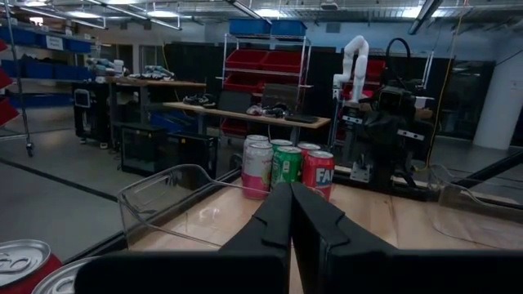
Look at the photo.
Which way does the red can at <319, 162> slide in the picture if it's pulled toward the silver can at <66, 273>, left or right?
Left

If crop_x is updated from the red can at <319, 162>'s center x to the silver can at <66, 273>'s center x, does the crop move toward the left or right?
Left

